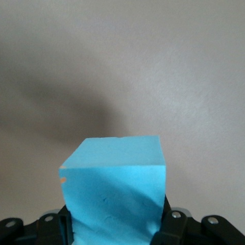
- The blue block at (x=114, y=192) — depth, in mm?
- approximately 115 millimetres
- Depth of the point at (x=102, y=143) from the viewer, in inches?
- approximately 6 inches
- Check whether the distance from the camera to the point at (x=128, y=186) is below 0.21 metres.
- yes
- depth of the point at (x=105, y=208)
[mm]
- approximately 119 millimetres
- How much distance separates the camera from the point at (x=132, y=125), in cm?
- approximately 27 centimetres
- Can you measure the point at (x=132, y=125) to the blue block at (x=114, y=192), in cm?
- approximately 16 centimetres
